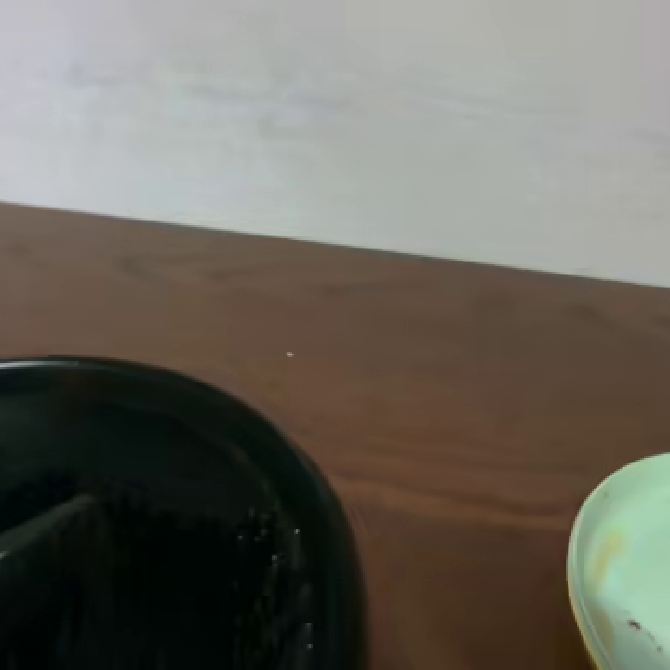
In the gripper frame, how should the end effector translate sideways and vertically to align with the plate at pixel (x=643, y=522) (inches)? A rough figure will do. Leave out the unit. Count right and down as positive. (+5, +6)
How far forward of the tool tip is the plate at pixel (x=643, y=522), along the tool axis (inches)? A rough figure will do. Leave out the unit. 7
